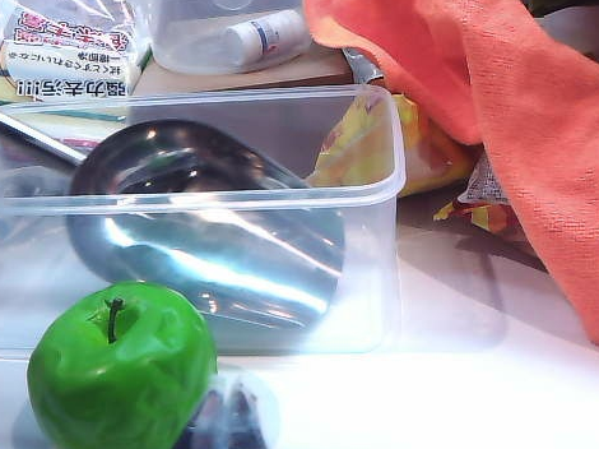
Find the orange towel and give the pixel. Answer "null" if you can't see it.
(524, 114)

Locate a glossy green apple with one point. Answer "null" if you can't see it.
(122, 375)

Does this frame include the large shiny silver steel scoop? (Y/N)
Y

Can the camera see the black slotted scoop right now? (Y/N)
N

